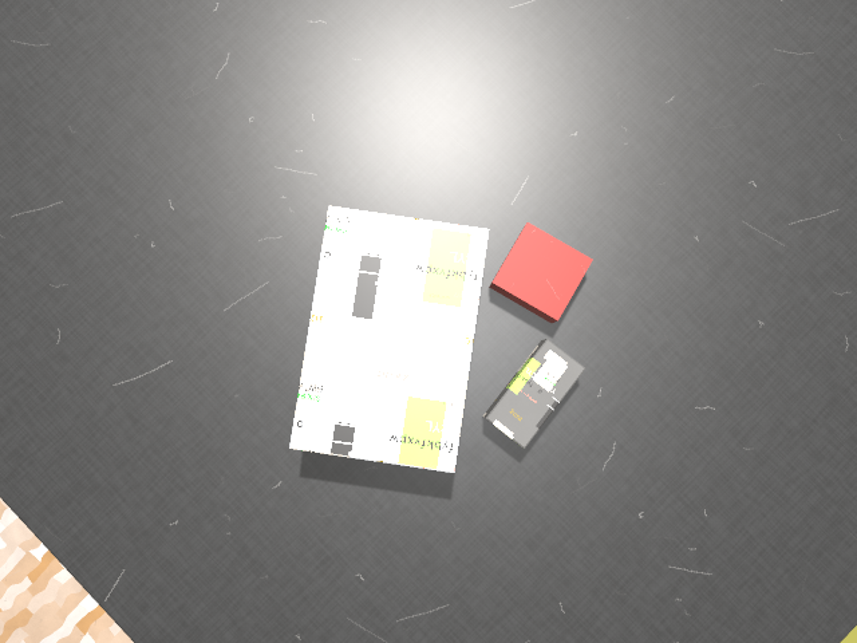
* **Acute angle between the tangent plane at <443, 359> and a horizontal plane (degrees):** 0 degrees
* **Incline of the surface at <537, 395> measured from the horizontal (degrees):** 0 degrees
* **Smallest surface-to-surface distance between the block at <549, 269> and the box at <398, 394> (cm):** 0.7 centimetres
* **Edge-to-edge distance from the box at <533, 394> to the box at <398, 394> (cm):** 1.5 centimetres
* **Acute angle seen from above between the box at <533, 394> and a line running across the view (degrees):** 52 degrees
